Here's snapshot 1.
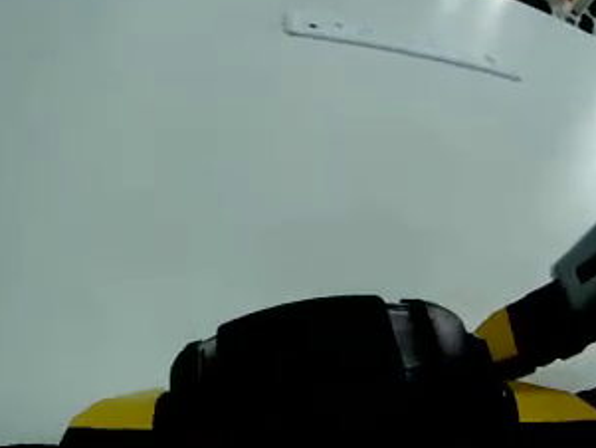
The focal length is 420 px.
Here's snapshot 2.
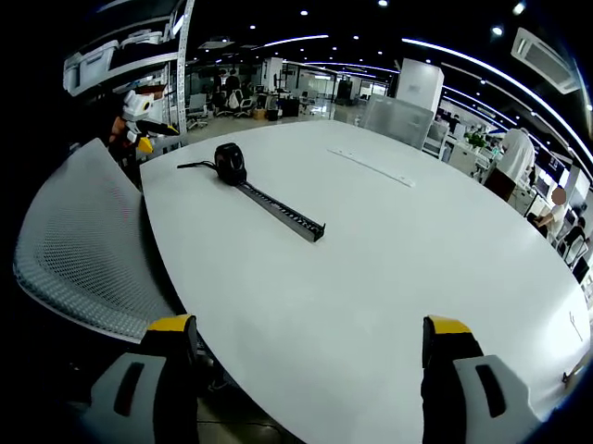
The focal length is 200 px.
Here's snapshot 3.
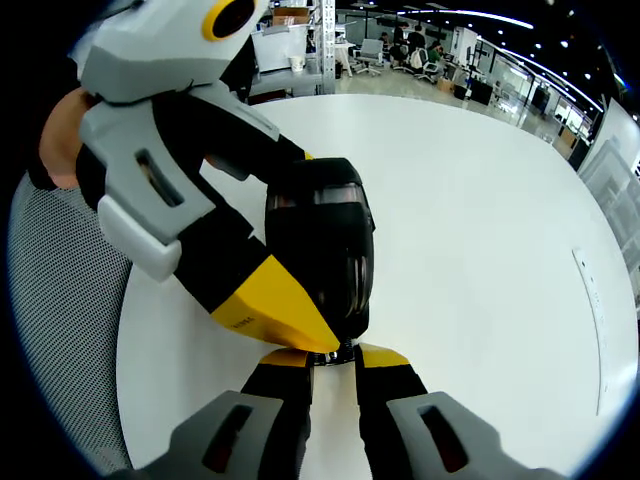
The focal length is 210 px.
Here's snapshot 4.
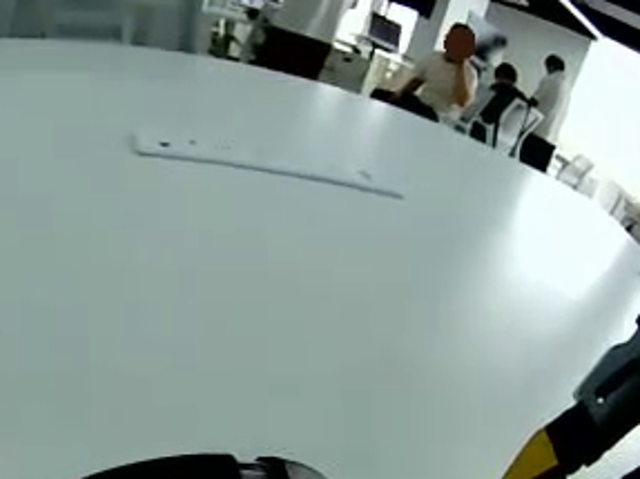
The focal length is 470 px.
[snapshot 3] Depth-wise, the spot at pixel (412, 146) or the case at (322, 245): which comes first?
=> The case at (322, 245)
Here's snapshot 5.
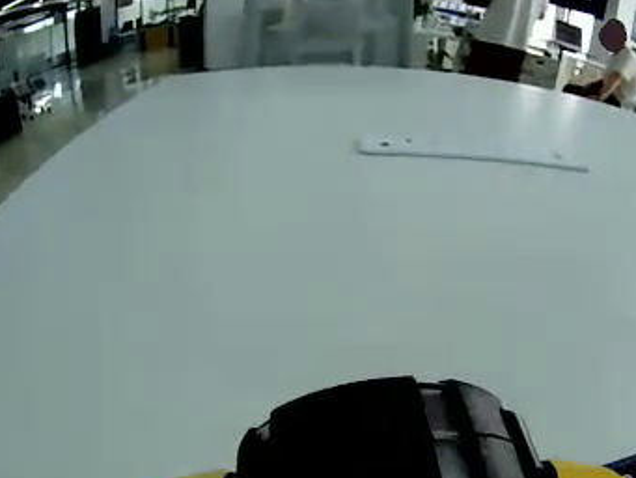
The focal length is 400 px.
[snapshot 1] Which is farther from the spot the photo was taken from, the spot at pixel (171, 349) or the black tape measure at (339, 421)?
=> The spot at pixel (171, 349)
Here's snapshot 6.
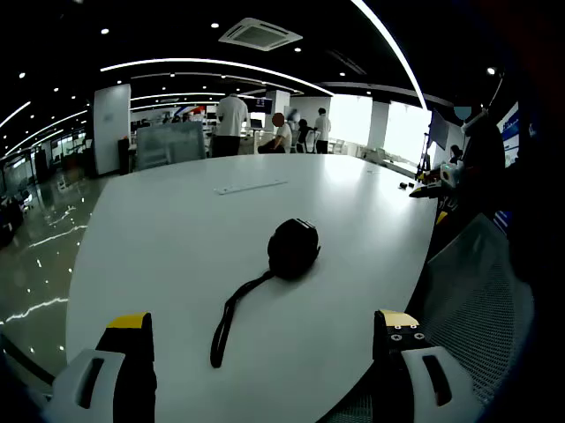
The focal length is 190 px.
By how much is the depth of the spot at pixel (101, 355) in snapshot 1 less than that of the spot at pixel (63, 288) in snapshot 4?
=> 0.067 m
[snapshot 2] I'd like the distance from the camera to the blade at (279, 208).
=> Around 0.348 m
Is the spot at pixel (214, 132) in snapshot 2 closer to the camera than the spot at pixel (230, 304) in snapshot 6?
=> No
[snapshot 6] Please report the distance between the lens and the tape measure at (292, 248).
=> Around 0.279 m
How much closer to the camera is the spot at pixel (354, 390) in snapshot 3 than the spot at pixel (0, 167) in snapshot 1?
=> 0.086 m
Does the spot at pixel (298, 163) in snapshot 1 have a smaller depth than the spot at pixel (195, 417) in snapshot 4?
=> No
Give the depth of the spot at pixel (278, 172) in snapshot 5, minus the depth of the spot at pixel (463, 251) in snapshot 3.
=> 0.210 m
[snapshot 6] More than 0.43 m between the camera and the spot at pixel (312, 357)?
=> No
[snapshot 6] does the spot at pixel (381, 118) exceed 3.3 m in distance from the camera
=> Yes
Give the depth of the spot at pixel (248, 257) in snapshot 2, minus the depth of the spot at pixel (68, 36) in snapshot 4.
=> -0.584 m
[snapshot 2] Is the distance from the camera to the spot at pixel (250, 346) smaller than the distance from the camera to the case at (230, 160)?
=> Yes
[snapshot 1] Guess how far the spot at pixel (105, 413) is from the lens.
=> Around 0.085 m
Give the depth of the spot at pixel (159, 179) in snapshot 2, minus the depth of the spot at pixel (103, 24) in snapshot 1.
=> 0.107 m
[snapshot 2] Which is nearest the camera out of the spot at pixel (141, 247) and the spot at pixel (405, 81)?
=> The spot at pixel (141, 247)
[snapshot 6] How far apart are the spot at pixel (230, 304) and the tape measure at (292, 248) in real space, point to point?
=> Around 0.122 m
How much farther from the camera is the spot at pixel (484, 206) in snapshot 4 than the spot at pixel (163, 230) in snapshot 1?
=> 0.469 m
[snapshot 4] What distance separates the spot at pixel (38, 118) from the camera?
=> Around 0.387 m
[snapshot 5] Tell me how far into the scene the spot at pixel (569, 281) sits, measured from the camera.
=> Around 0.231 m
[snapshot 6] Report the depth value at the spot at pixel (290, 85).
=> Around 5.189 m
